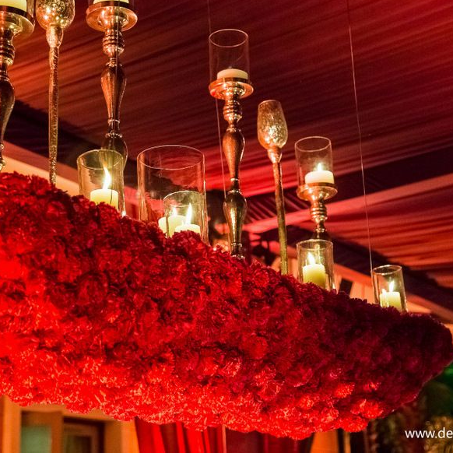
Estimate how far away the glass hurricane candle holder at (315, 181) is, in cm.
307.0
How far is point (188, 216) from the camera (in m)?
2.270
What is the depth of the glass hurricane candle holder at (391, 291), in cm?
305.9
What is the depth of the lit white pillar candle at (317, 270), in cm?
286.1
